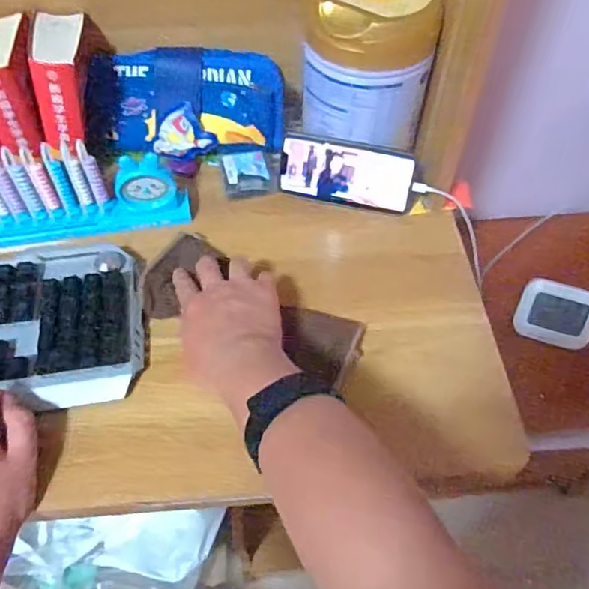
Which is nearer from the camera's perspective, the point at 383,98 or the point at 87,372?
the point at 87,372

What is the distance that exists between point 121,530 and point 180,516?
149mm

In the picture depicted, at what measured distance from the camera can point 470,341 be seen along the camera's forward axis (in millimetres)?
519

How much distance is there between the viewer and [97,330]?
50.1 cm

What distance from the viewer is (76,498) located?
450 millimetres

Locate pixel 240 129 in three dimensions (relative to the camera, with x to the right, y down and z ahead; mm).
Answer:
(-61, -185, 628)

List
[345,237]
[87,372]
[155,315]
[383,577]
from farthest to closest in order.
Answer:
[345,237] > [155,315] > [87,372] > [383,577]

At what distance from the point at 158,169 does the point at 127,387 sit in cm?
23.0

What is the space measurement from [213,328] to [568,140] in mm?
690

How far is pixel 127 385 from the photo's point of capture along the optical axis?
0.482 m

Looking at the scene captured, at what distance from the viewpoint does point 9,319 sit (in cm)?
50.1

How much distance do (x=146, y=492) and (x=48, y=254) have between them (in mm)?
252

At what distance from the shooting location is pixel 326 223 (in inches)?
23.82

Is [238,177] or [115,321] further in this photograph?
[238,177]

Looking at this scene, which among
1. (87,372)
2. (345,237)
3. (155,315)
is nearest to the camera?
(87,372)

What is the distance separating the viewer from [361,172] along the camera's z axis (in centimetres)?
60.0

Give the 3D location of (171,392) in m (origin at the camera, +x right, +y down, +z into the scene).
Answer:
(-0.111, 0.089, 0.507)

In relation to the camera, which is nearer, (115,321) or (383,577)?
(383,577)

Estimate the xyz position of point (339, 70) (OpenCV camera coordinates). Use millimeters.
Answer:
(45, -221, 550)

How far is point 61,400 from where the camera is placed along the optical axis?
47.5 cm

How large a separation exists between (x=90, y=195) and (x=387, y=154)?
31.4cm

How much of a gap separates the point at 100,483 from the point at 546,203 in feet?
2.560

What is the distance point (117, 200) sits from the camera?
594 millimetres
